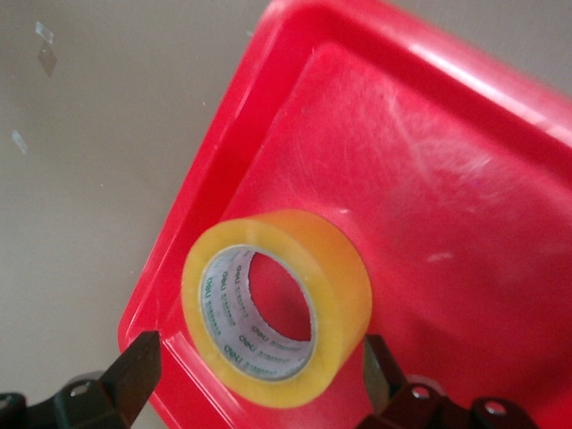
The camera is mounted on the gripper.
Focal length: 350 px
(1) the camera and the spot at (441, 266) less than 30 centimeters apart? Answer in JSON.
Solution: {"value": true}
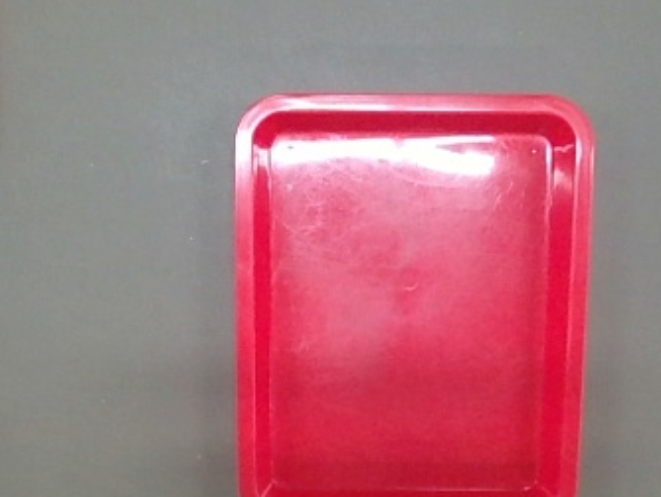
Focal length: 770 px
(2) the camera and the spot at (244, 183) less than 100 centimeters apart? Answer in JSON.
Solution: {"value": true}
